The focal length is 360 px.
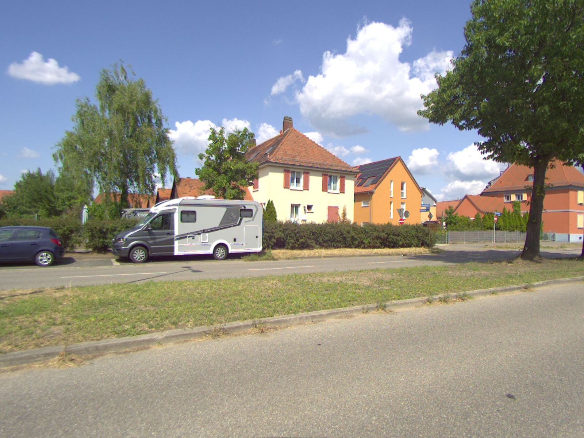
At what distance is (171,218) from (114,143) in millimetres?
12673

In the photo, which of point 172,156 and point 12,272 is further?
point 172,156

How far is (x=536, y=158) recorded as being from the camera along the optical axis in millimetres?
14470

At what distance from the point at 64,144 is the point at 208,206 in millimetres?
15727

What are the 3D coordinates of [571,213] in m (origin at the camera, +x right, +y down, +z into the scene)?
(33.15, -0.66, 43.07)

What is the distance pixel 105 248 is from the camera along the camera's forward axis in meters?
17.5

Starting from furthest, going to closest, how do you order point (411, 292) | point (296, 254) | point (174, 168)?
point (174, 168)
point (296, 254)
point (411, 292)

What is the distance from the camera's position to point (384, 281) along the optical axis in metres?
8.23

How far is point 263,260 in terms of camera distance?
15673 mm

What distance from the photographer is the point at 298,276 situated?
8.74 meters

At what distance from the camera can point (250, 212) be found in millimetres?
17821

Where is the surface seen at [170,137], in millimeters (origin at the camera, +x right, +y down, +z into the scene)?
(-10062, -6449, 29600)

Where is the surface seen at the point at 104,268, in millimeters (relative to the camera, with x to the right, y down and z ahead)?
(-6276, 1607, 11949)

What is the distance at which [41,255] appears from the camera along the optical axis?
13663 millimetres

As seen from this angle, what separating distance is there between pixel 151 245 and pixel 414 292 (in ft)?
39.7

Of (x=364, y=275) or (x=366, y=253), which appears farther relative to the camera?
(x=366, y=253)

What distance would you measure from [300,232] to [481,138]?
10.7 metres

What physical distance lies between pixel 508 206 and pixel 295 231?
3917cm

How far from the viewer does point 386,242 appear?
25843 mm

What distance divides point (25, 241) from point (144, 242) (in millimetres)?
4179

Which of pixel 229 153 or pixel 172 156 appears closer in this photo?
pixel 229 153

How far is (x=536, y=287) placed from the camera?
8547 millimetres

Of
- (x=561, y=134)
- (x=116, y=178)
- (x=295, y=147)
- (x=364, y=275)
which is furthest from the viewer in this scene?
(x=295, y=147)
